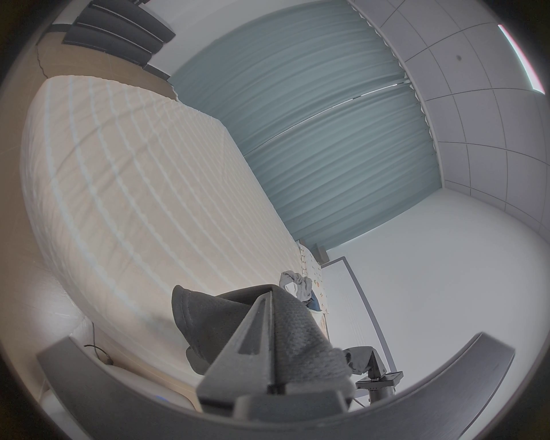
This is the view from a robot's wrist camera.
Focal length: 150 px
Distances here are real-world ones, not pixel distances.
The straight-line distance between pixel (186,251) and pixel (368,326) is one thousand three hundred seventy-seven millimetres.
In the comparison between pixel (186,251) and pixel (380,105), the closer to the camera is pixel (186,251).
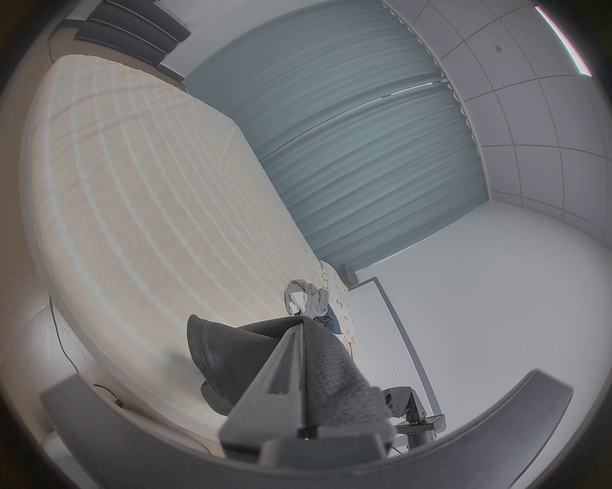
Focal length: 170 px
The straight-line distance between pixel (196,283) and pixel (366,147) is one thousand eight hundred thirty-three millimetres.
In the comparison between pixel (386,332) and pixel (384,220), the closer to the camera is pixel (386,332).
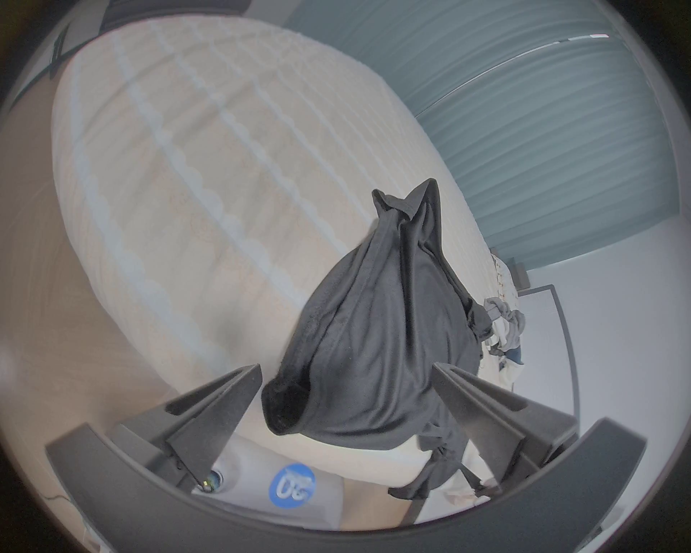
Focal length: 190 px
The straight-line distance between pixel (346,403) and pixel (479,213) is one thousand seven hundred eighty-one millimetres.
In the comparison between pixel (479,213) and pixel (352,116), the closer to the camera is pixel (352,116).
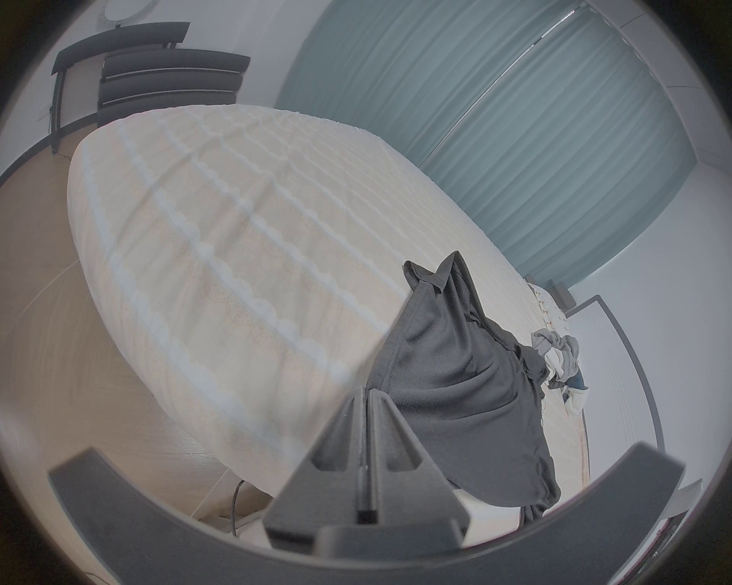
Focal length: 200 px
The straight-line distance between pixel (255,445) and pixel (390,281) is two hundred forty-three millimetres.
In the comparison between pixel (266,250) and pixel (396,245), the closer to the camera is pixel (266,250).
